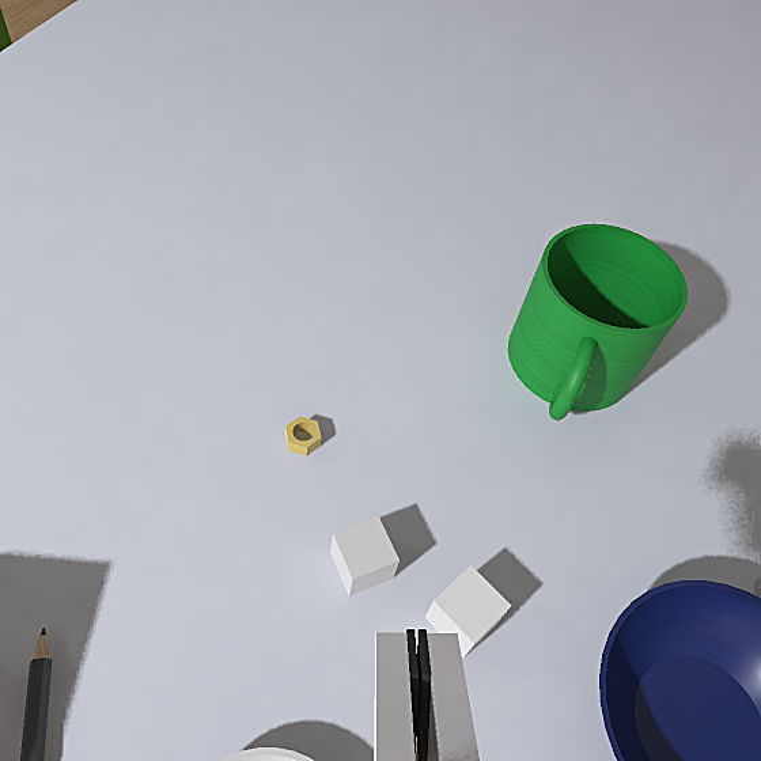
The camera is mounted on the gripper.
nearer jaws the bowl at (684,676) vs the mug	The bowl
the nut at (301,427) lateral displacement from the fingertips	5 cm left
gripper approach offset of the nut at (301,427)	28 cm
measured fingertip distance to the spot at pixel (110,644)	26 cm
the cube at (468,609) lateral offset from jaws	4 cm right
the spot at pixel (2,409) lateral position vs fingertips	23 cm left
